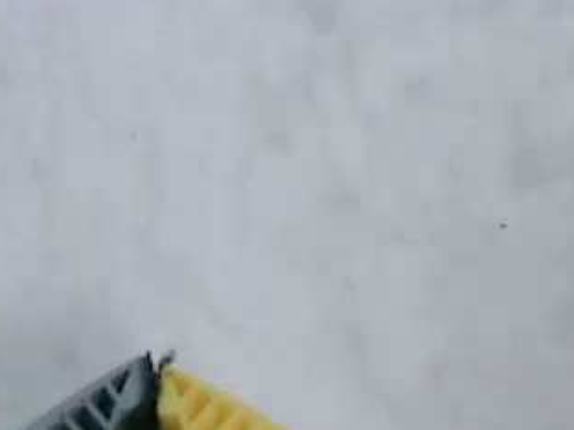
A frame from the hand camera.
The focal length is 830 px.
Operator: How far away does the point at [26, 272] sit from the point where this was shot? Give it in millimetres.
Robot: 140 millimeters
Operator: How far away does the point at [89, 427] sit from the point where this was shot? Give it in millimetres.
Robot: 111 millimeters
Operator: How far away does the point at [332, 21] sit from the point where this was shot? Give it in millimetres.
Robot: 152 millimeters
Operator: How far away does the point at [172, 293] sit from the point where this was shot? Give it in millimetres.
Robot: 141 millimeters
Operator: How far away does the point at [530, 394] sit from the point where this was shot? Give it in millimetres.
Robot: 141 millimeters
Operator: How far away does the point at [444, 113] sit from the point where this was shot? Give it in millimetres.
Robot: 149 millimeters
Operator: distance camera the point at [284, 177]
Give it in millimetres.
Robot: 146 millimeters
